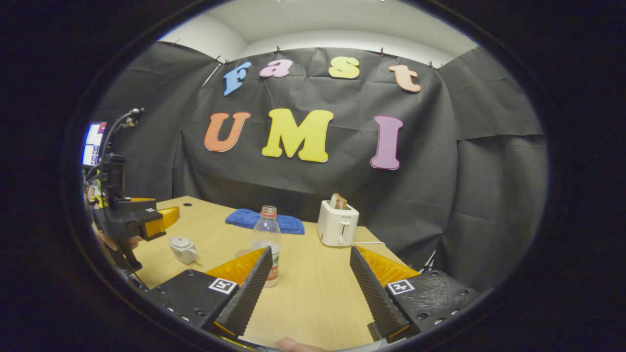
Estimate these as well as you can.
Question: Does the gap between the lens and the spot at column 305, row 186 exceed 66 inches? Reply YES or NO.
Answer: NO.

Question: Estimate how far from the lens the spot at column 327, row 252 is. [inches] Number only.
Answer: 20.5

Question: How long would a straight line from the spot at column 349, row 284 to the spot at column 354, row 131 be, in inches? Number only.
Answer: 28.8

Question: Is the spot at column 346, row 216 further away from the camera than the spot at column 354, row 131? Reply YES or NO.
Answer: NO.

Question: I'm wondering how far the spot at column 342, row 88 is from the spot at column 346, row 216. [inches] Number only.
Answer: 31.1

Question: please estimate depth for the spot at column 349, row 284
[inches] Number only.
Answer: 12.7

